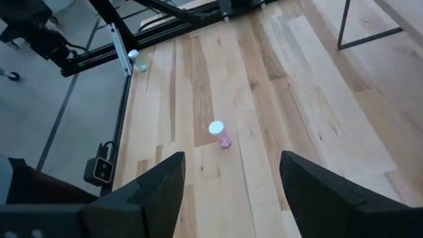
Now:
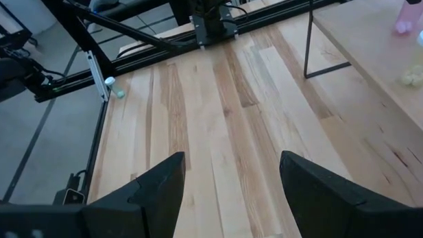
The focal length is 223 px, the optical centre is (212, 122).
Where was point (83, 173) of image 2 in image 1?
[110, 144]
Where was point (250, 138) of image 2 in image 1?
[278, 112]
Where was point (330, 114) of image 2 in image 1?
[366, 87]
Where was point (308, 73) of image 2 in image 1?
[342, 43]
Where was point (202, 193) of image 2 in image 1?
[228, 165]
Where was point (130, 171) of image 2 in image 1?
[156, 142]
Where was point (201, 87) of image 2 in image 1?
[225, 60]
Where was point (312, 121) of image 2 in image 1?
[346, 94]
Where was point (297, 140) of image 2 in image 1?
[328, 114]
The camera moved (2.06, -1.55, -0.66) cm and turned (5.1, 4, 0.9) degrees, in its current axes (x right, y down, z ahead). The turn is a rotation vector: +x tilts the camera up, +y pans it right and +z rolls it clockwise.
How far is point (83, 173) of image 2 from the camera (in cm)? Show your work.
Same point in image 1: (110, 144)
Lens distortion: small
Corrected for the turn = (110, 144) rotated by (-5.1, -4, -0.9) degrees = (90, 167)
Disparity in x = 90 - 83 = 7 px, too small to triangulate
Depth ~ 49.8 cm
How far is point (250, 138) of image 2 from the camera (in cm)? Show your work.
Same point in image 1: (278, 112)
Lens distortion: small
Corrected for the turn = (278, 112) rotated by (-5.1, -4, -0.9) degrees = (261, 131)
Disparity in x = 261 - 250 = 11 px
Pixels from centre = 261 - 212 = 49 px
Depth = (focal length * move right - pixels from centre * move ahead) / disparity = (223 * 2.06 - 49 * (-0.66)) / 11 = (459.38 - (-32.34)) / 11 = 491.72 / 11 = 44.7 cm
